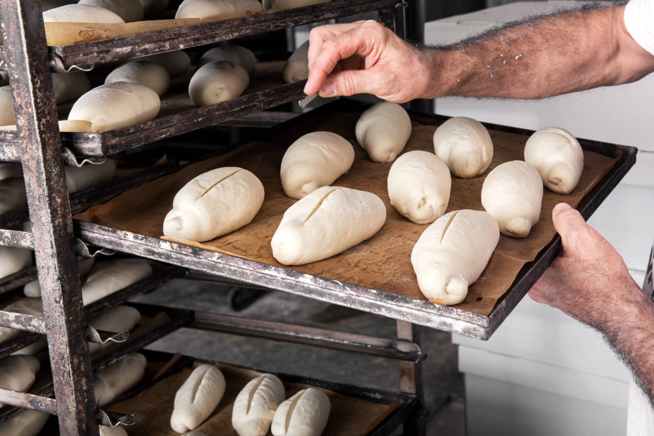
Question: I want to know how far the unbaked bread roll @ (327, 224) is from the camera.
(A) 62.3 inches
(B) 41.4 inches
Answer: (B)

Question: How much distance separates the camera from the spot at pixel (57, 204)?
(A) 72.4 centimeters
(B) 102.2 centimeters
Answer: (B)

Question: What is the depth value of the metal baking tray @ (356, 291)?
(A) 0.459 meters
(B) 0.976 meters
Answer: (B)

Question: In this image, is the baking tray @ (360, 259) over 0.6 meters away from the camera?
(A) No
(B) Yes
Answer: (B)

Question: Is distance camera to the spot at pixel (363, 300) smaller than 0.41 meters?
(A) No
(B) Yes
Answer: (A)

